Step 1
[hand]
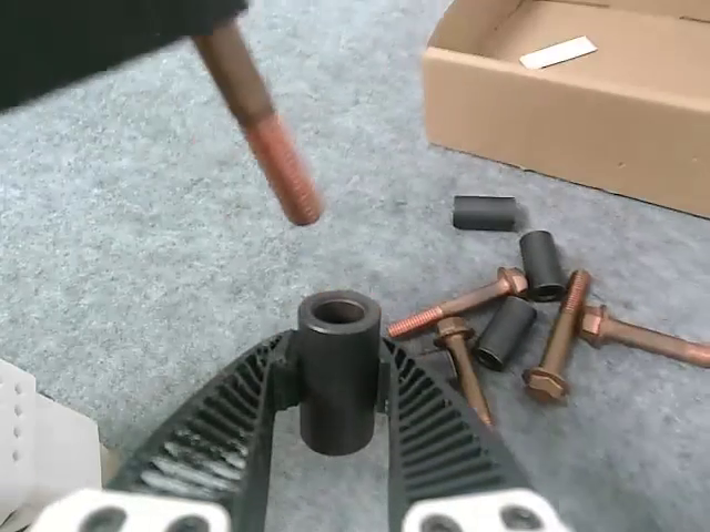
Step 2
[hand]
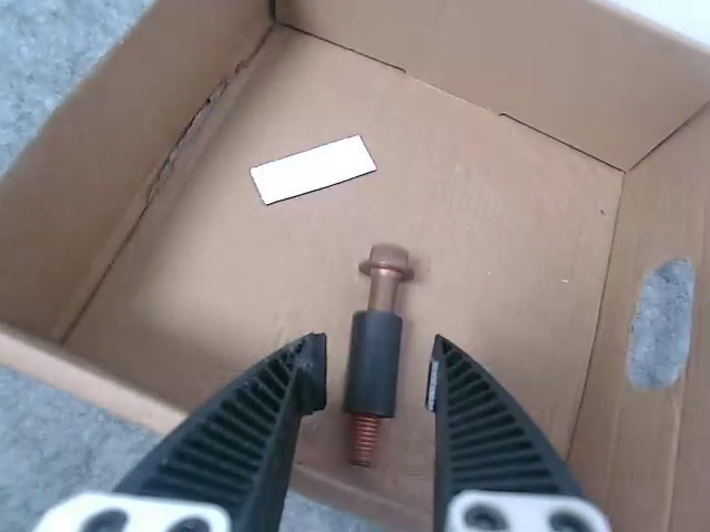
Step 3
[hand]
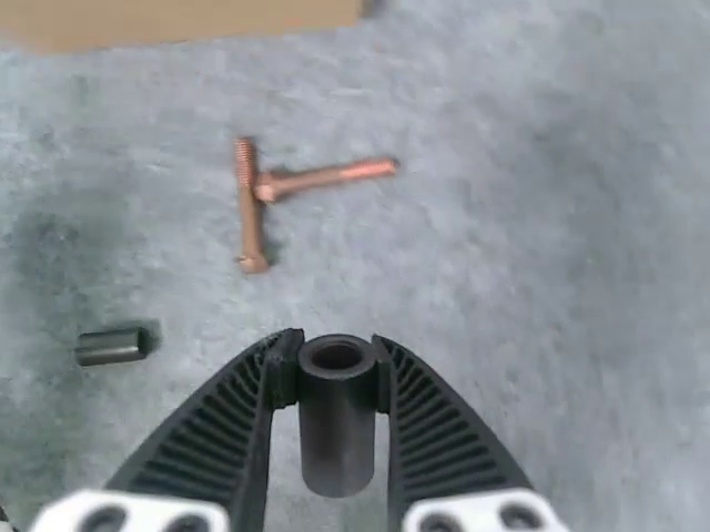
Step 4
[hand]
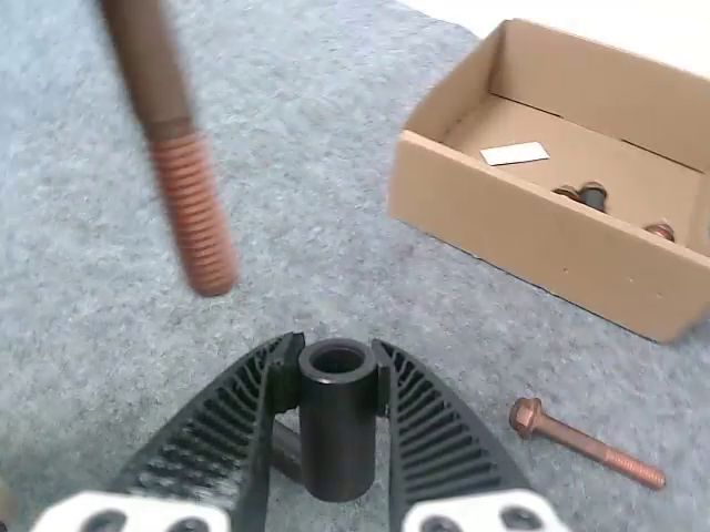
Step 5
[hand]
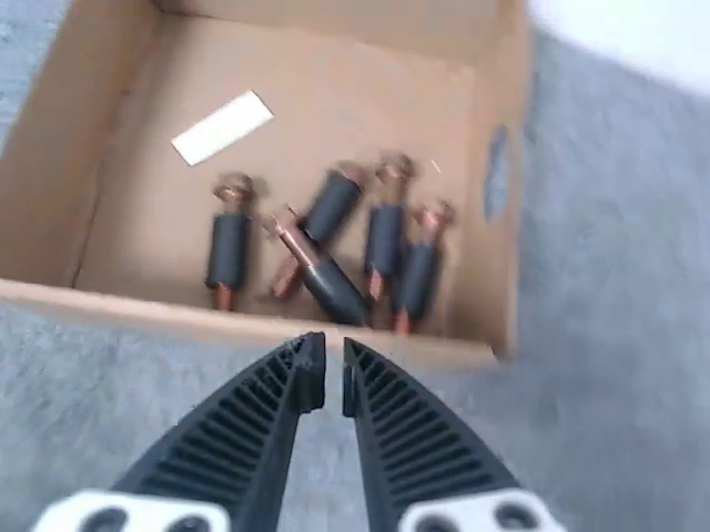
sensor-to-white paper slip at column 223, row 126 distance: 27 cm
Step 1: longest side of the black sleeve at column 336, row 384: 4 cm
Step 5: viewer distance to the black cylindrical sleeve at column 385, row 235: 24 cm
